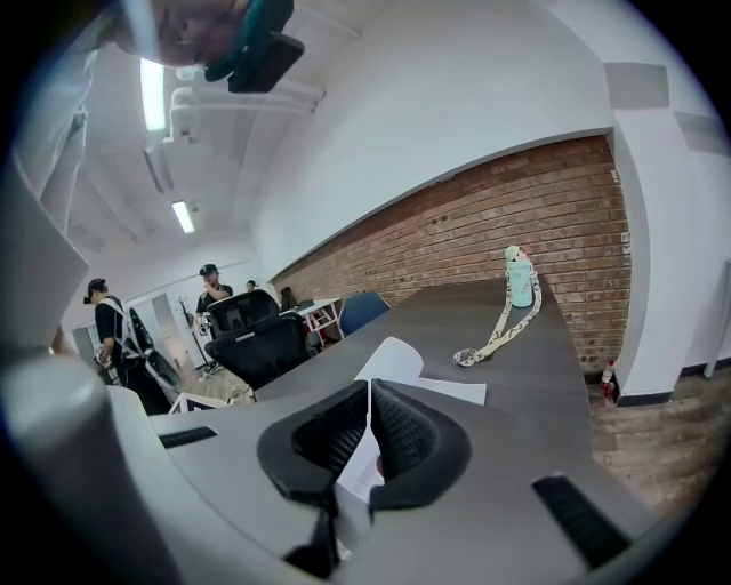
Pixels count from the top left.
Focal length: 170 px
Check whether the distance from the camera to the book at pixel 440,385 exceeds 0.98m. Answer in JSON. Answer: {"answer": false}
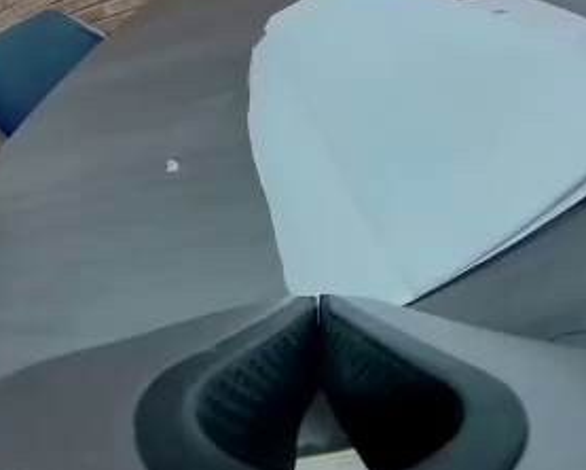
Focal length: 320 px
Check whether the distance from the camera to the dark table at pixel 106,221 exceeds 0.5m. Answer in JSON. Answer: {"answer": false}
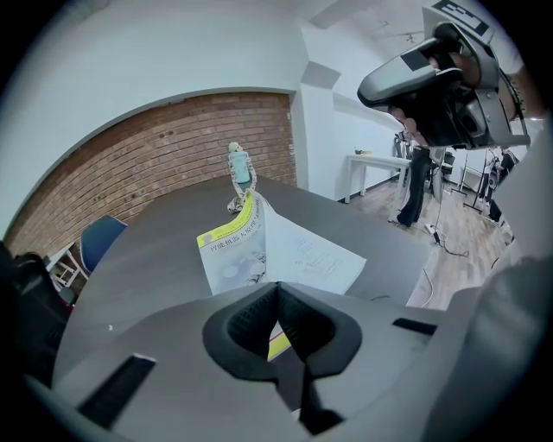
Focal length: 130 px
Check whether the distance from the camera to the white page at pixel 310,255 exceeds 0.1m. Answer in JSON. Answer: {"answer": true}
